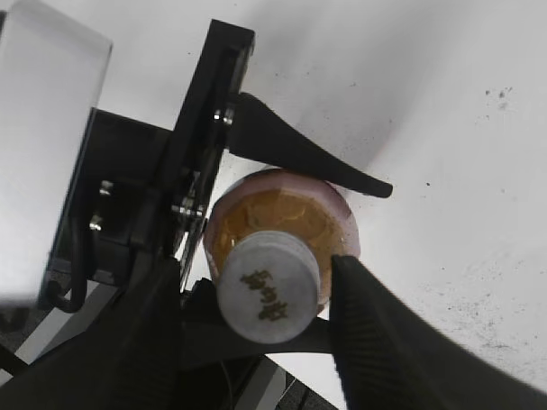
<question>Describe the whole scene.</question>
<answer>A black mechanical gripper reaches in from the left and bottom over a scuffed white surface. Between its fingers is a rounded object with a pinkish rim, an amber-coloured area and a pale grey top with brownish-gold markings. Part of a light grey casing is visible at the upper left.</answer>
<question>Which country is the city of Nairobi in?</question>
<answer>Nairobi is in Kenya.</answer>
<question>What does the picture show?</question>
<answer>A black gripper is around a small rounded object with a pale, round top, above a white surface.</answer>
<question>how far from the cap at column 268, row 297 are the gripper tips right now
Use cm.</question>
<answer>0.5</answer>
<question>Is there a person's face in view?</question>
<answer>No, there isn't.</answer>
